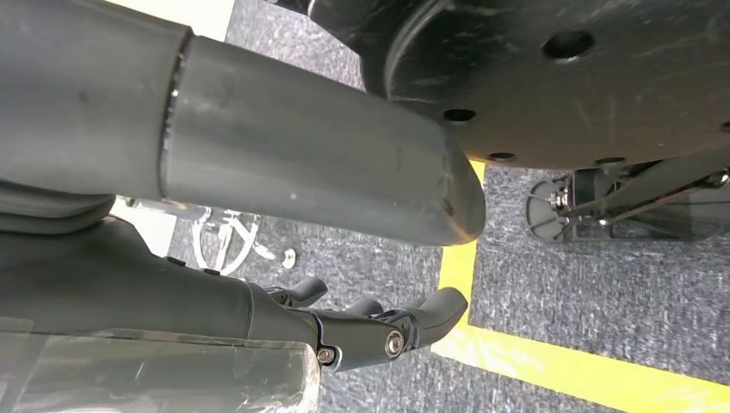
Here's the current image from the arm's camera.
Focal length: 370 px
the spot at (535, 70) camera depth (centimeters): 7.6
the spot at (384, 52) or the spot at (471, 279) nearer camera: spot at (384, 52)
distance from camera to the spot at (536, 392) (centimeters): 56.3
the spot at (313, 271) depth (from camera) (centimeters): 92.1
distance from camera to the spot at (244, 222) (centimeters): 100.3
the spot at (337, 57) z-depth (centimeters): 104.8
